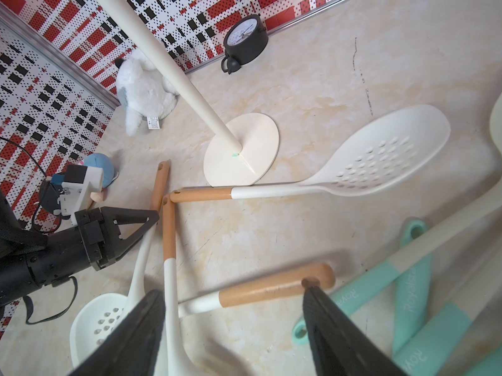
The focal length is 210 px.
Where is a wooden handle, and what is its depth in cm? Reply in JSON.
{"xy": [280, 285], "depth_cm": 21.7}
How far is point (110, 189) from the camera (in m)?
0.53
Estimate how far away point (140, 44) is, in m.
0.20
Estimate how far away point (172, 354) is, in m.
0.21
